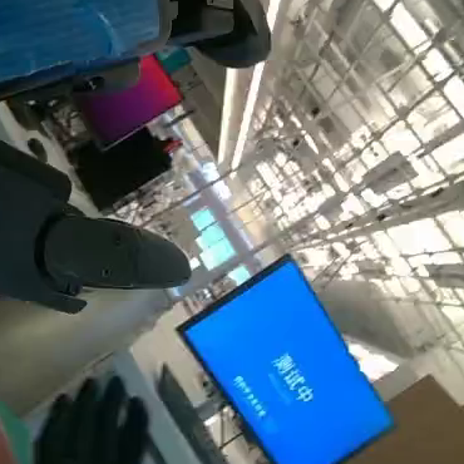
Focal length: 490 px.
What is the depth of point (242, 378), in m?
1.142
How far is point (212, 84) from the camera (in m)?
5.353
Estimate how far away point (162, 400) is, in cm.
103.6
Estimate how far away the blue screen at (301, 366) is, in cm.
117.0
